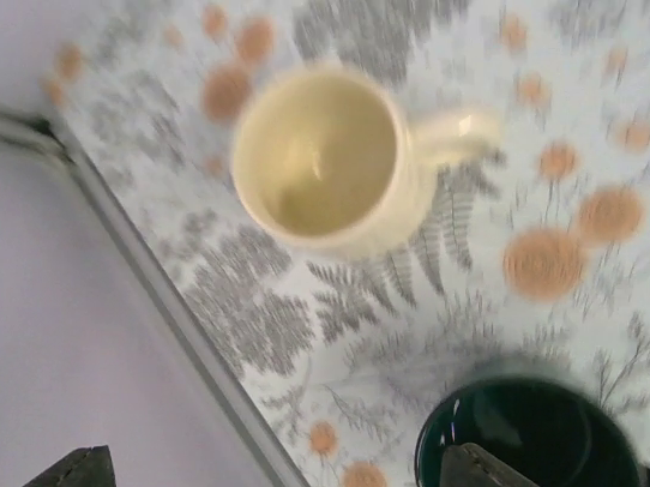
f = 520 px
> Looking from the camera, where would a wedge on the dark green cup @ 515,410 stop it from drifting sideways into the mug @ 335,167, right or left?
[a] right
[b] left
b
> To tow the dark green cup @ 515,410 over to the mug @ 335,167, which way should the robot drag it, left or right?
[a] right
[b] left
b
